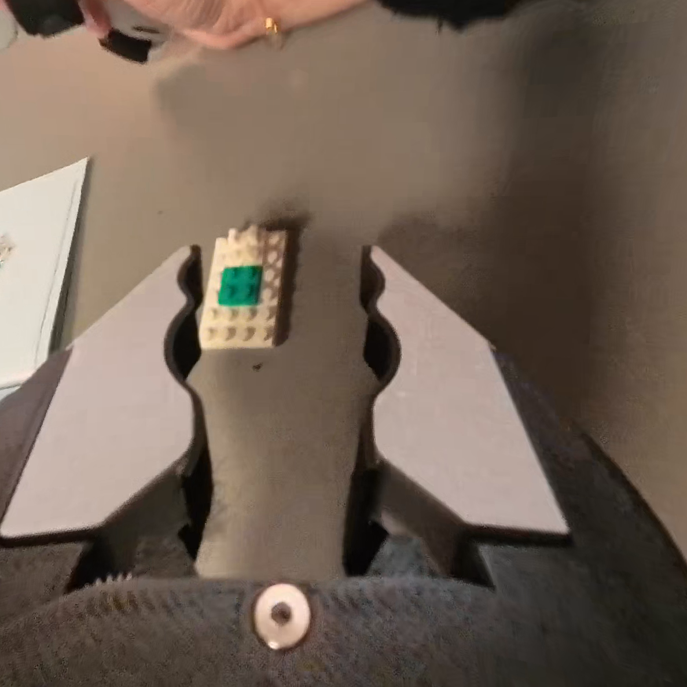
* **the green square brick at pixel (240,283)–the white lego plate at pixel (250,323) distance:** 17 mm
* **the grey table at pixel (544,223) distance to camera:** 161 mm
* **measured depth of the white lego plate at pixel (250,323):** 176 mm
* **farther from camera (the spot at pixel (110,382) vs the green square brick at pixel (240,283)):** The green square brick at pixel (240,283)
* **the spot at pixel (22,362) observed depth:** 199 mm
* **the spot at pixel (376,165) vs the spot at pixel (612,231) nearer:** The spot at pixel (612,231)
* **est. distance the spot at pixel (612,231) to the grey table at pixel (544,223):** 19 mm
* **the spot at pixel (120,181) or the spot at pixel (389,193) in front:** The spot at pixel (389,193)
